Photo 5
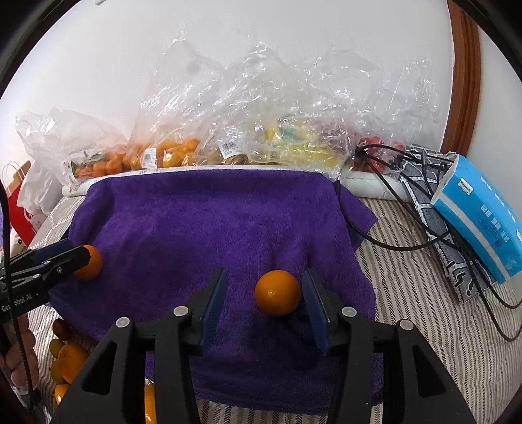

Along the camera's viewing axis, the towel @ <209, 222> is 21 cm out.
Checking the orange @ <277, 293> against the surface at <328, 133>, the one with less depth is the orange @ <277, 293>.
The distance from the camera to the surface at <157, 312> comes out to 14 cm.
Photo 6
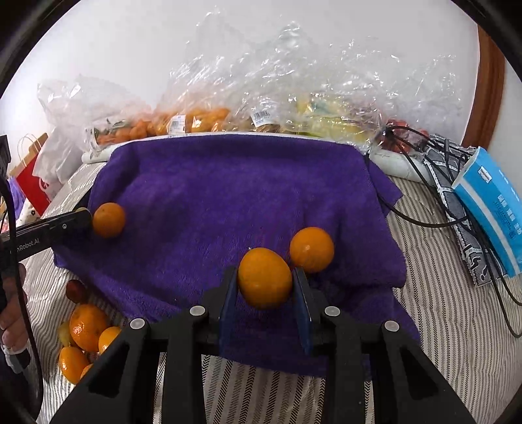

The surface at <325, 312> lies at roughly 7 cm from the camera.
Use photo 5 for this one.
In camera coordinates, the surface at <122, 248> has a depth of 19 cm.
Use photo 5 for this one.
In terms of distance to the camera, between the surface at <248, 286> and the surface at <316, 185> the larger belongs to the surface at <316, 185>.
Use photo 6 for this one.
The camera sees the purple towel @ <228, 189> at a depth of 21 cm.
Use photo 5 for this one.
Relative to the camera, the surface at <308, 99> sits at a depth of 23 cm.
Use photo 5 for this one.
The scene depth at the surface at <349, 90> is 22 cm.
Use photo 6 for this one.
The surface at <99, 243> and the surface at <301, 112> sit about 29 cm from each other.
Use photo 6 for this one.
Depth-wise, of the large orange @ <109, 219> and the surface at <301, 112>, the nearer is the large orange @ <109, 219>.
